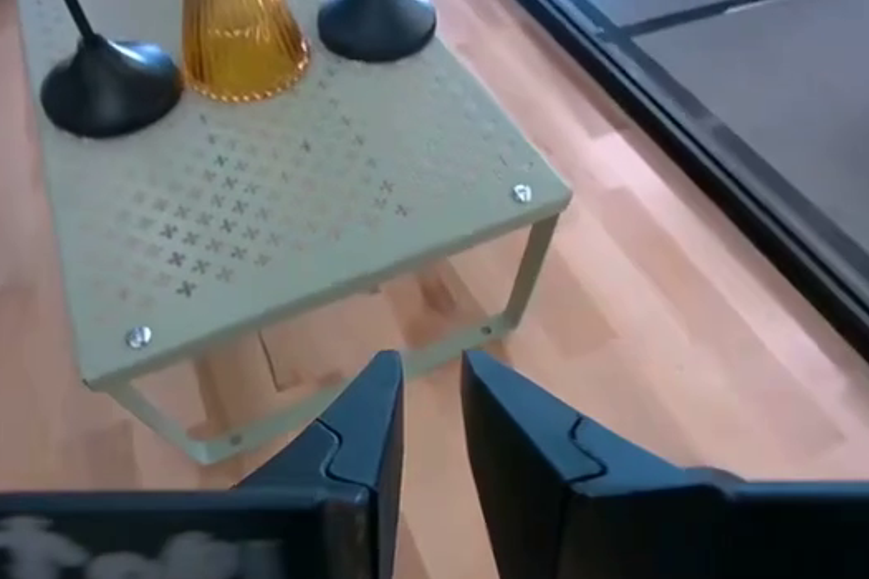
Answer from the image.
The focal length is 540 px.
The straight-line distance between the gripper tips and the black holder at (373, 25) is 24.4 cm.
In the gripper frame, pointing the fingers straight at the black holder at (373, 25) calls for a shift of 2.1 cm to the left and 8.8 cm up.
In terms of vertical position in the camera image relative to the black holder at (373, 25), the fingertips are further down.
